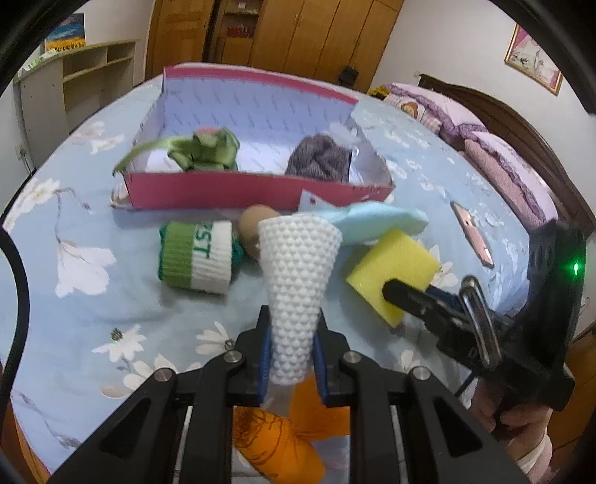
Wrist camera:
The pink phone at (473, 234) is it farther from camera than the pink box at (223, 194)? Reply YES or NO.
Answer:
YES
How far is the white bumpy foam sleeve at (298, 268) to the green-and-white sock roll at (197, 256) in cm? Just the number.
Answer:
7.7
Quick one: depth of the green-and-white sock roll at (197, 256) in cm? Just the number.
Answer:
14.1
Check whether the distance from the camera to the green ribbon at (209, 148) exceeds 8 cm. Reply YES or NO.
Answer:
YES
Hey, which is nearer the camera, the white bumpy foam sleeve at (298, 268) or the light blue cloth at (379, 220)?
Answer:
white bumpy foam sleeve
